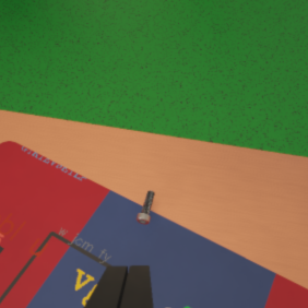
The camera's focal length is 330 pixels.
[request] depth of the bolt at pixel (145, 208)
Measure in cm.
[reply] 22.5 cm
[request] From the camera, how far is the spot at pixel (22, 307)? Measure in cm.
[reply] 19.3 cm
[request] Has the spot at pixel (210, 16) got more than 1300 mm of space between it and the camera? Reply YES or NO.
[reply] YES
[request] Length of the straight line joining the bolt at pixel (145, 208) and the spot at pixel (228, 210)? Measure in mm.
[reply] 60 mm
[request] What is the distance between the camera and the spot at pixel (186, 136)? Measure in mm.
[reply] 1223 mm
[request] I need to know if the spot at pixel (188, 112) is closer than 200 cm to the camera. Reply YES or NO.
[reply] YES
